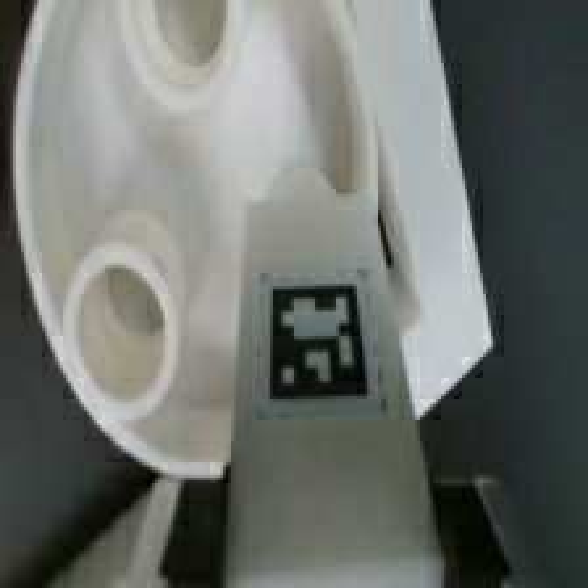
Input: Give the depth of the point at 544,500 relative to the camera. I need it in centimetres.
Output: 20.2
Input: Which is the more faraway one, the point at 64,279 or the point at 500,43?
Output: point at 500,43
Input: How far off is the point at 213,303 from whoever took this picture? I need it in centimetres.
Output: 14.7
